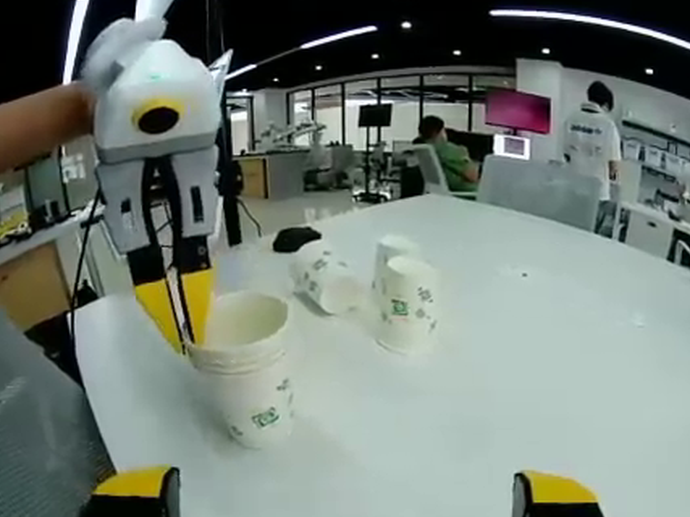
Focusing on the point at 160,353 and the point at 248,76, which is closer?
the point at 160,353

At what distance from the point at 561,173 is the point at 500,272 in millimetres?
695

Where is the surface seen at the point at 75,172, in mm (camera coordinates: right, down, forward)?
(-4555, -1699, 4343)

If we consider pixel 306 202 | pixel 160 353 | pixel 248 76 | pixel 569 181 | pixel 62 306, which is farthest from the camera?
pixel 248 76

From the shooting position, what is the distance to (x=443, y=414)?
0.835ft

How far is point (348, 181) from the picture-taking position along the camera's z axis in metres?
5.46

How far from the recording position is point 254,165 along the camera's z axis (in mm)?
4663

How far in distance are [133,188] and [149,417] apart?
0.20 m

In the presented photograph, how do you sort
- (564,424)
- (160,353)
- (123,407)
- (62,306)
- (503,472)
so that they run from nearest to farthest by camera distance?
(503,472) < (564,424) < (123,407) < (160,353) < (62,306)

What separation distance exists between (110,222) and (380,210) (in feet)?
2.73

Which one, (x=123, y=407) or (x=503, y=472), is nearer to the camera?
(x=503, y=472)

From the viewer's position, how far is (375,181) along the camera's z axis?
536.1 centimetres

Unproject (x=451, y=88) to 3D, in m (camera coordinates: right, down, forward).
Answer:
(1.765, -2.948, 5.056)

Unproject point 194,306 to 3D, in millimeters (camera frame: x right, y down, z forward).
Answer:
(-91, 27, 191)

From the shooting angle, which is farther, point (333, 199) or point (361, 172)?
point (361, 172)

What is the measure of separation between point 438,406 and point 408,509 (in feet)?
0.35

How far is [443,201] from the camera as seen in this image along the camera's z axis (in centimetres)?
115.3

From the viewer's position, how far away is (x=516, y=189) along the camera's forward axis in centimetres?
106.2

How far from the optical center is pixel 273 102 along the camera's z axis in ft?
18.21

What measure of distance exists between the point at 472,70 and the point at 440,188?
3989 mm

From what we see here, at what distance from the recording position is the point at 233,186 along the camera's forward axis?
74.6cm

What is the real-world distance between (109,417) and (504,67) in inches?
237.24

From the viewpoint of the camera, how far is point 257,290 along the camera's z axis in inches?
19.14
